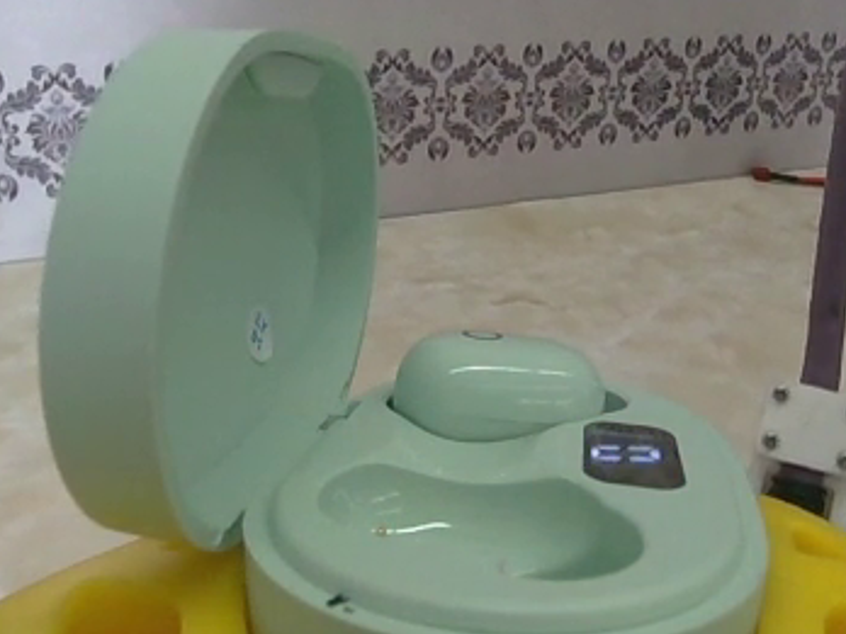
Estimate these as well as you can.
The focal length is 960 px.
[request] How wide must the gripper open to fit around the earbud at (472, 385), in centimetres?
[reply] 1
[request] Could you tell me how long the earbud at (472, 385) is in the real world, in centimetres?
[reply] 2
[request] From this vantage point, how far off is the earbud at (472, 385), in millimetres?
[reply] 90
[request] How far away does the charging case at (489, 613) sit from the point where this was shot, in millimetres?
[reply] 57
